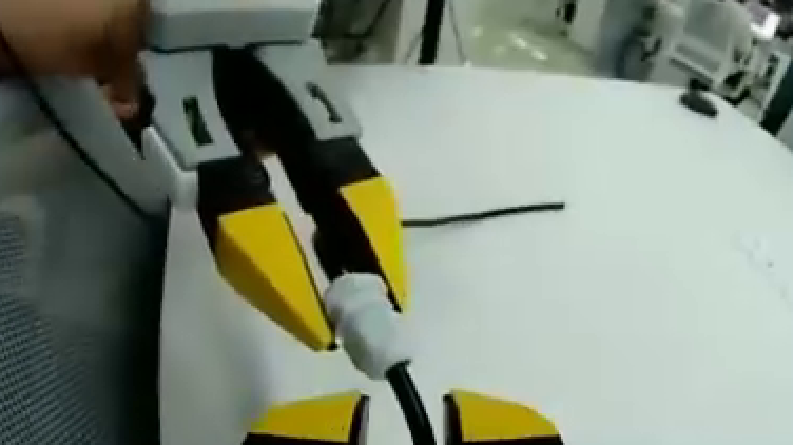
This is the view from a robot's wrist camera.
distance camera to the gland at (359,319) - 5 inches.
